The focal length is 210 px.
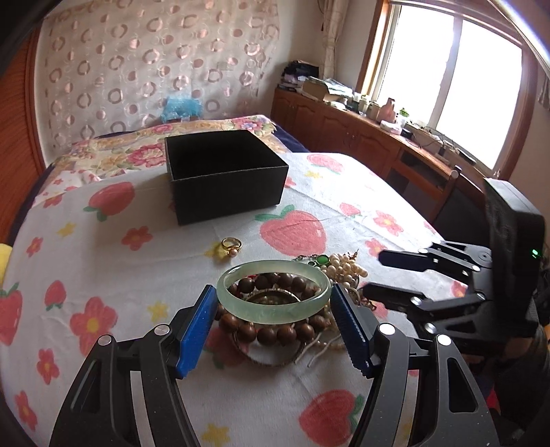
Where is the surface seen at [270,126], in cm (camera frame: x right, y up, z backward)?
(-2.7, 71.2, -126.8)

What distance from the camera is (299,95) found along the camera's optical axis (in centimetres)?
165.4

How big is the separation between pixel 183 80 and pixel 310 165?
6.163 feet

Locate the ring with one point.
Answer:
(231, 245)

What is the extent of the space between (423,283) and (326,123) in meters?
1.62

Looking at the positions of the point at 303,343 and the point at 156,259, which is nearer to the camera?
the point at 303,343

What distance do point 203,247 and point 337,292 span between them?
0.14m

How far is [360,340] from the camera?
7.2 cm

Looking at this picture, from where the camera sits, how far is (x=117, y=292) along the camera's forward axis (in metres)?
0.14

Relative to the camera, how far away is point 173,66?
4.159 feet

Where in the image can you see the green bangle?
(273, 297)

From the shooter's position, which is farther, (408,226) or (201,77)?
(201,77)

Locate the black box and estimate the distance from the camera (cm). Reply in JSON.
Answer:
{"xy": [225, 179], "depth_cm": 19.9}

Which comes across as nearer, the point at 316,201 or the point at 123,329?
the point at 123,329

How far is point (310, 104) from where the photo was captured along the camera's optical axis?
5.214 feet

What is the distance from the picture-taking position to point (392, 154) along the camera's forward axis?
1126 millimetres

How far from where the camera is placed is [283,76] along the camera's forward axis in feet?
5.87

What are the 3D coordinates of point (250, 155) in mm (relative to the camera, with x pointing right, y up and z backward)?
(-35, 115, -294)

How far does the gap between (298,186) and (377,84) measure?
200.3 centimetres

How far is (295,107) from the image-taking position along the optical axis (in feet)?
5.73

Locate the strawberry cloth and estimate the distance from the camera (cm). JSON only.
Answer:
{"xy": [103, 268], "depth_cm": 15.4}

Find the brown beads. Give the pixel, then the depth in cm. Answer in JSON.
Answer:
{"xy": [272, 334], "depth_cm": 13.0}
